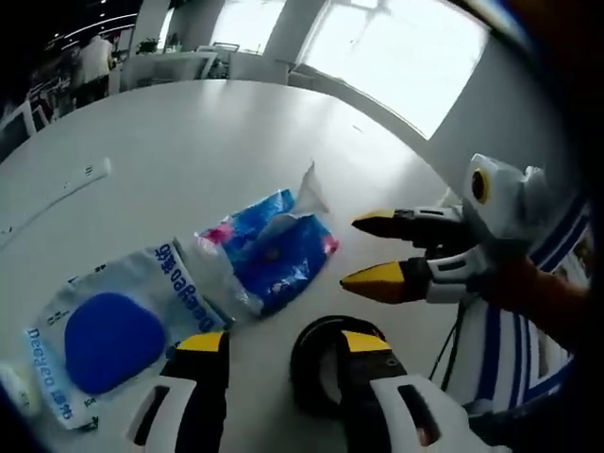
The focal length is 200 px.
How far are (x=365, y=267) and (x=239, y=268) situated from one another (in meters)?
0.158

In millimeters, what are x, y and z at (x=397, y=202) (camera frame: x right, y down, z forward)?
(223, -78, 384)

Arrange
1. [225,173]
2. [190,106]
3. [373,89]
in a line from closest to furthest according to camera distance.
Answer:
1. [225,173]
2. [190,106]
3. [373,89]

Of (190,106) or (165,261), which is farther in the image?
(190,106)

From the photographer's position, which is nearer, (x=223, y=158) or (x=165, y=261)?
(x=165, y=261)

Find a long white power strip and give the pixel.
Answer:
[57,189]

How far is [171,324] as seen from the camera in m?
0.135

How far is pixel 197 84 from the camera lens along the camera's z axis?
1.602 feet

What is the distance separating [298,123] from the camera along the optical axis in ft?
1.442

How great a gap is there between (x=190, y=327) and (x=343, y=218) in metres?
0.235

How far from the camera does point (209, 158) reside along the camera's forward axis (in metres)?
0.273

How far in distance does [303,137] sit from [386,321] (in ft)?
1.248

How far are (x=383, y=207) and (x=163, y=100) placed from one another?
62.8 centimetres

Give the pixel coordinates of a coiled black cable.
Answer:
[316,354]

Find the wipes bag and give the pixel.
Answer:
[113, 326]

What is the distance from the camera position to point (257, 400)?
0.127 metres

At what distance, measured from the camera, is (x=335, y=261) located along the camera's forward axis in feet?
0.767

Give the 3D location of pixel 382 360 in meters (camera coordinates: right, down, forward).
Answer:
(0.039, 0.054, 0.070)

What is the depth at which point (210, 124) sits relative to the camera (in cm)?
33.5

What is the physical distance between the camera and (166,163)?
24.3cm
